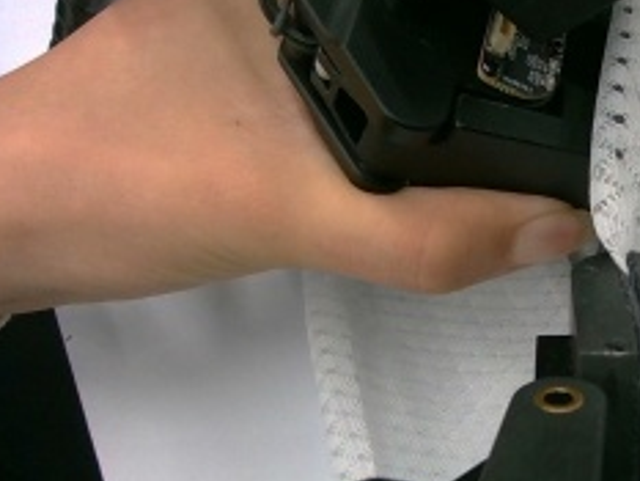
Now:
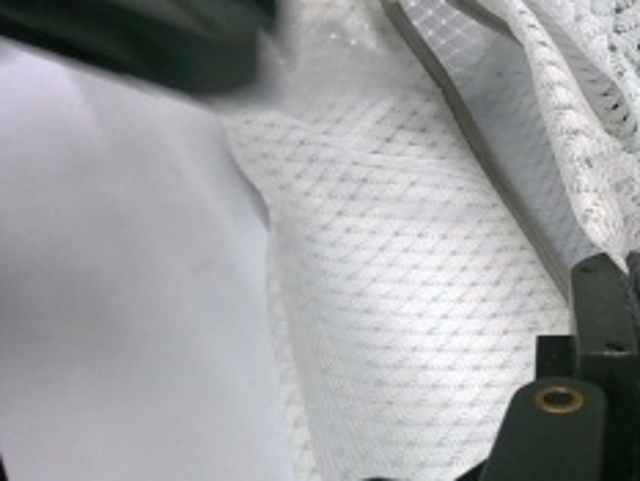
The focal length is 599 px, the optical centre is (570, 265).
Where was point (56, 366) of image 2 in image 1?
[139, 350]
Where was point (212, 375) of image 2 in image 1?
[281, 369]
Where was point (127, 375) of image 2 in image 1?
[203, 363]
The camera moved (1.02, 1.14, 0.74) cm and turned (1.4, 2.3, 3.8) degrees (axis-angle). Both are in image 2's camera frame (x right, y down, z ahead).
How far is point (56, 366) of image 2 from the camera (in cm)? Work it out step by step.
In image 1: (139, 350)
Lens distortion: small
With the camera's turn undone = (139, 350) rotated by (-1.4, -2.3, -3.8) degrees = (107, 398)
Shift in x = 107 - 56 = 51 px
Pixels from centre = 107 - 570 = -463 px
Depth = (focal length * move right - pixels from centre * move ahead) / shift = (599 * 1.02 - (-463) * 0.74) / 51 = (610.98 - (-342.62)) / 51 = 953.6 / 51 = 18.7 cm
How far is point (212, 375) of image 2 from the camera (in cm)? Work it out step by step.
In image 1: (281, 369)
Lens distortion: small
With the camera's turn undone = (281, 369) rotated by (-1.4, -2.3, -3.8) degrees = (258, 407)
Shift in x = 258 - 212 = 46 px
Pixels from centre = 258 - 570 = -312 px
Depth = (focal length * move right - pixels from centre * move ahead) / shift = (599 * 1.02 - (-312) * 0.74) / 46 = (610.98 - (-230.88)) / 46 = 841.86 / 46 = 18.3 cm
